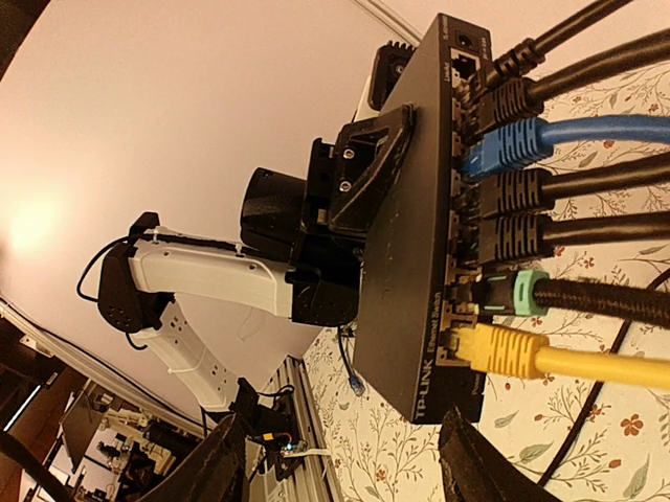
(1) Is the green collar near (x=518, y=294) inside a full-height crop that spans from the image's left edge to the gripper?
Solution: No
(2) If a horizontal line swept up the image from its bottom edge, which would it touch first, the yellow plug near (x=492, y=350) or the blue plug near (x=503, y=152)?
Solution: The yellow plug
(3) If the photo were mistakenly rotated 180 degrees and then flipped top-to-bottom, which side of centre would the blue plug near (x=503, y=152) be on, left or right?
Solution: Left
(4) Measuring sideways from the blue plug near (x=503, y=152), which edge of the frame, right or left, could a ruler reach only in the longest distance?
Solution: Left
